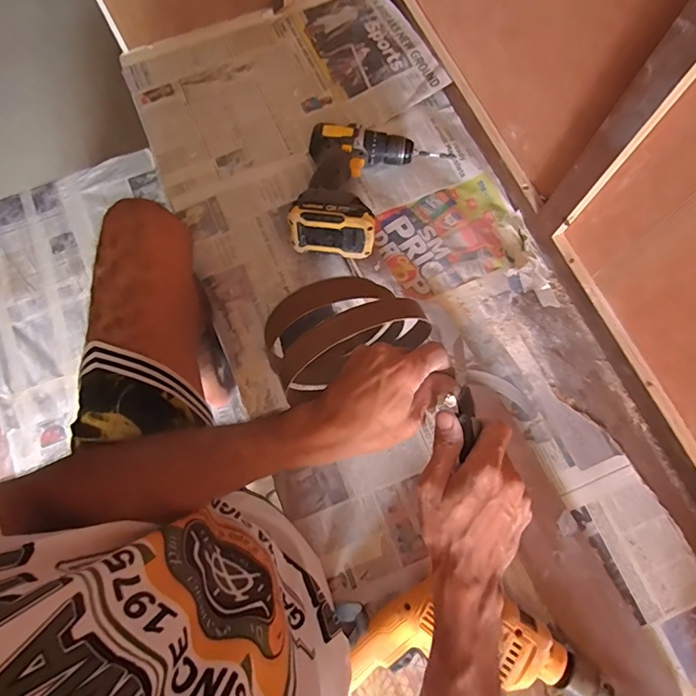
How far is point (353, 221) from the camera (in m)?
0.611
